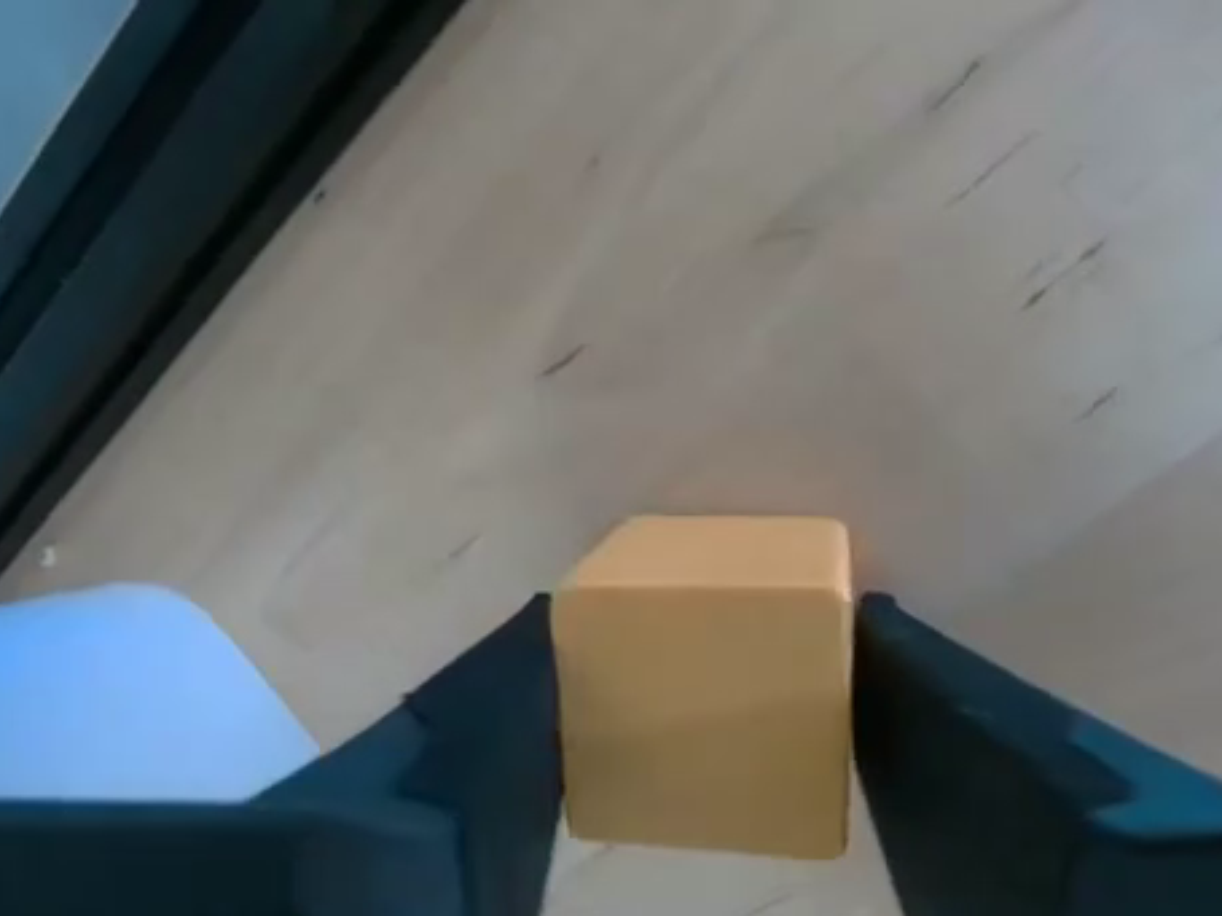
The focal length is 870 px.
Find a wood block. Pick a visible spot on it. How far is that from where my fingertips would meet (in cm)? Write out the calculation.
Where the fingertips would meet: pixel (708, 646), depth: about 11.0 cm
Wood block: pixel (702, 616), depth: about 8.6 cm
Ahead = object depth - fingertip depth = 8.6 - 11.0 = -2.4 cm
Right of the fingertips: about -0.3 cm
Down from the fingertips: about -0.7 cm
Straight-line distance = sqrt(ahead^2 + right^2 + down^2) = sqrt((-2.4)^2 + (-0.3)^2 + (-0.7)^2) = 2.5 cm
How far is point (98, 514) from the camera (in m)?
0.142
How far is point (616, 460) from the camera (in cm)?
11.7
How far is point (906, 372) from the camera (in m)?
0.105
